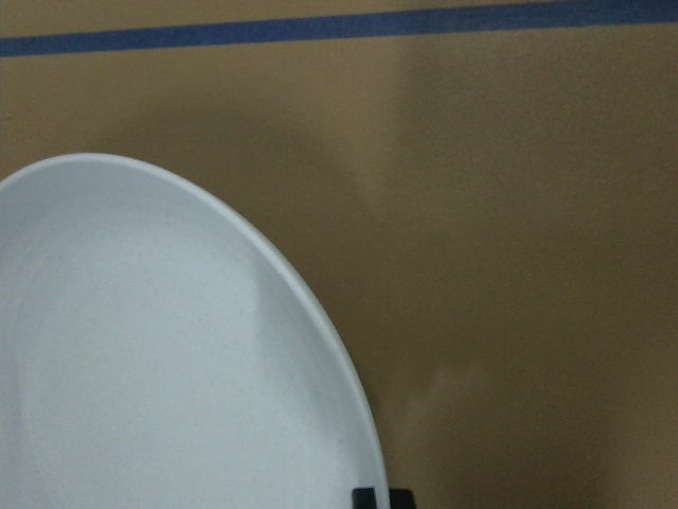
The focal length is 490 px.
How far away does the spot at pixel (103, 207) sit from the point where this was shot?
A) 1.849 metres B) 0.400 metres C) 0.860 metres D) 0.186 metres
D)

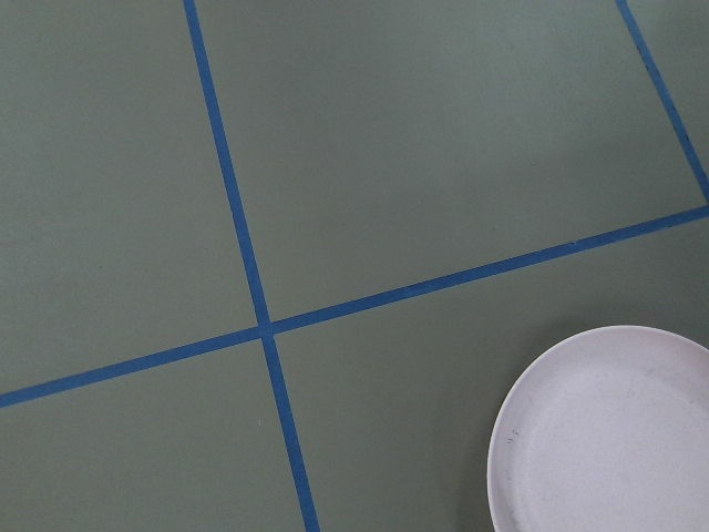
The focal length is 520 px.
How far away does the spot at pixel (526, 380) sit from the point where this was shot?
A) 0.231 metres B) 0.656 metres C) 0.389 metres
C)

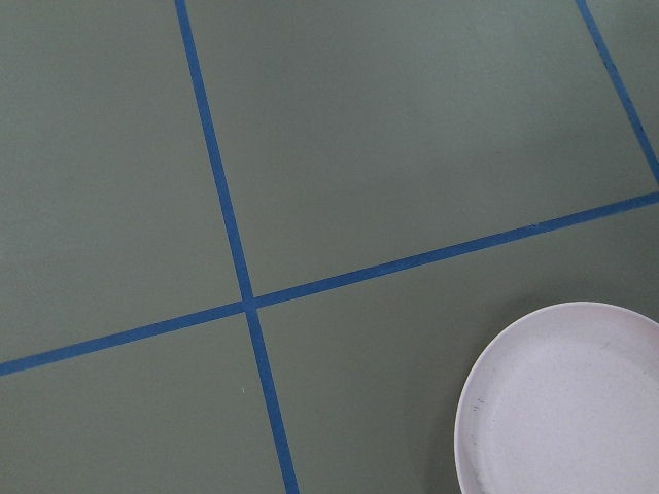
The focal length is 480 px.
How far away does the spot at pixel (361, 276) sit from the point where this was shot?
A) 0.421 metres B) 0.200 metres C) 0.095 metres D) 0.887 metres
A)

